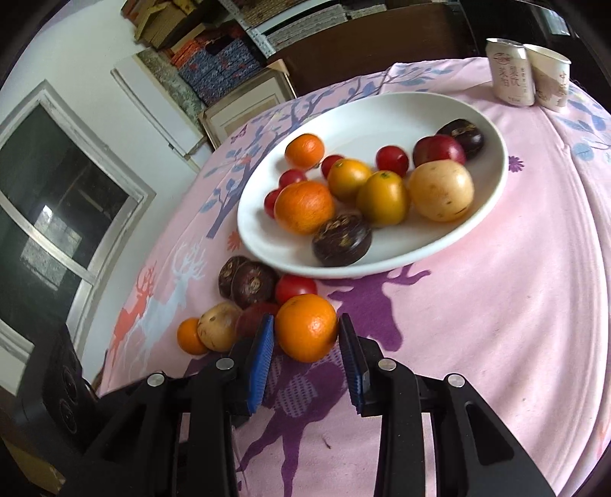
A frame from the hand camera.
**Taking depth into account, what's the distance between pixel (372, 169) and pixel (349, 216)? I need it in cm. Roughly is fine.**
Around 9 cm.

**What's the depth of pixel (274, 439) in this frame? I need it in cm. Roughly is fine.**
13 cm, roughly.

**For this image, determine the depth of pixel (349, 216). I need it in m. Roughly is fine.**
Estimated at 0.15 m.

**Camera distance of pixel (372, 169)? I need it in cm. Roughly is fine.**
About 21 cm from the camera.

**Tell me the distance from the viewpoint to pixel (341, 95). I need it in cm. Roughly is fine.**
36 cm from the camera.

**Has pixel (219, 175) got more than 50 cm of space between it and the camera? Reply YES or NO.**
NO

